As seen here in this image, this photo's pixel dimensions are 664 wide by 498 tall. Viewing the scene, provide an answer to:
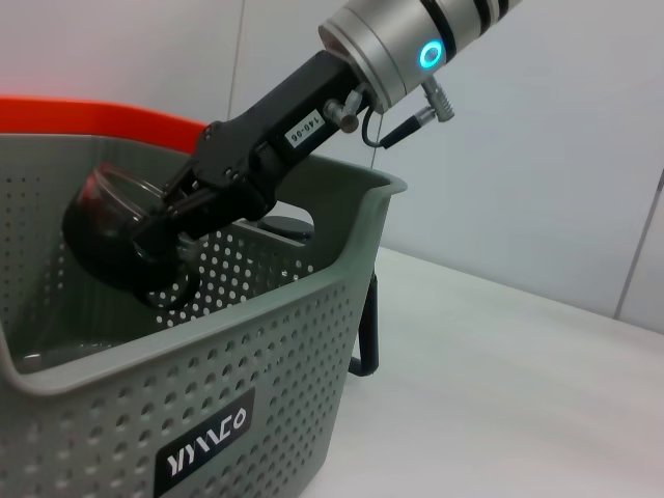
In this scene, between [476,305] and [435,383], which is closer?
[435,383]

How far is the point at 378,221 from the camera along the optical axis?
1.110 feet

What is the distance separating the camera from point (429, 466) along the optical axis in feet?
1.44

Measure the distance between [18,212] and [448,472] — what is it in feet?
1.12

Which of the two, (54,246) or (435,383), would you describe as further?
(435,383)

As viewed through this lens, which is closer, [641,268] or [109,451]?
[109,451]

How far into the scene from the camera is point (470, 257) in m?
0.93

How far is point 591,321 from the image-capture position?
798 mm

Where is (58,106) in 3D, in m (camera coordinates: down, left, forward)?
(-0.100, 0.181, 0.433)

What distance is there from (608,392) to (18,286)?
520 mm

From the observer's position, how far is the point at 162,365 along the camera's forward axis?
210mm

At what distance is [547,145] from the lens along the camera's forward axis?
0.85 meters

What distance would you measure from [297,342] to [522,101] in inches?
26.38

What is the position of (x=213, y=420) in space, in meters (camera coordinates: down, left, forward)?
(0.065, 0.044, 0.247)

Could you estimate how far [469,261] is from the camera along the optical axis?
0.93 meters

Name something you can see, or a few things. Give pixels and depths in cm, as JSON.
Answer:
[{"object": "cup", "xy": [109, 224], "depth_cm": 38.3}]

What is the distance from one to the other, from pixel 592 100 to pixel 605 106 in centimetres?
1.7

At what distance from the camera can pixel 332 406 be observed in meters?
0.38
